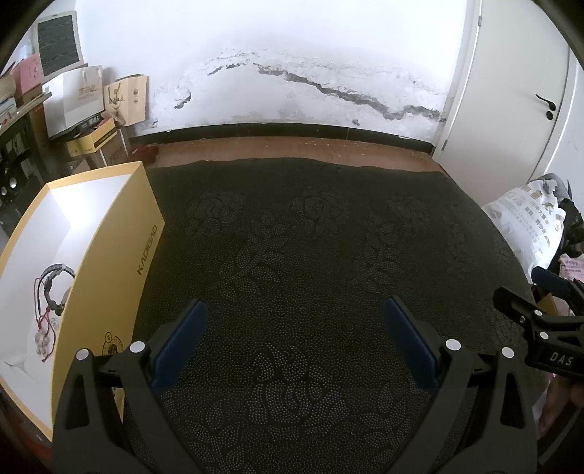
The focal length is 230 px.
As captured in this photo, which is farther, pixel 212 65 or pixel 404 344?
pixel 212 65

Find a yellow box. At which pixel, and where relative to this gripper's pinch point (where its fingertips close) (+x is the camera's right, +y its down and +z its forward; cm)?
(120, 237), offset (-17.5, -3.4, 4.9)

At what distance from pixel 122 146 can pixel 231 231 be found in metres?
1.412

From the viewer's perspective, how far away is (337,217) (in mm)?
331

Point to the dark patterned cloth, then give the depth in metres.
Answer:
(310, 237), 0.300 metres

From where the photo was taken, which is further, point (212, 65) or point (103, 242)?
point (212, 65)

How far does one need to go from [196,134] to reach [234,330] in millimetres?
1576

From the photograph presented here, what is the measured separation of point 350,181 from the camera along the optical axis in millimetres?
398

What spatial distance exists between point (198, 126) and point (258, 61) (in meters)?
0.619

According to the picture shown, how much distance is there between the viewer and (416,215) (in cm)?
35.4

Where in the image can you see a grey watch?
[58,288]

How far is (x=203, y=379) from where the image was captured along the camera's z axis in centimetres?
17.2

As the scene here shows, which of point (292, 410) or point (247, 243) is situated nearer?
point (292, 410)

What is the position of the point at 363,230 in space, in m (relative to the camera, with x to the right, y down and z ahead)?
(0.104, -0.008, 0.316)

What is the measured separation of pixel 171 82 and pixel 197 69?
0.205 meters

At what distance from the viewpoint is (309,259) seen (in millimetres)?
277

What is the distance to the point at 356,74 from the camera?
117.5 centimetres

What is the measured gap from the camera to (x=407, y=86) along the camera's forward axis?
1214 millimetres

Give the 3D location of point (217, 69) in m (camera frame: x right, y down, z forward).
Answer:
(-0.473, -1.062, 1.070)

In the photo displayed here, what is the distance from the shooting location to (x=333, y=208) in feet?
1.125
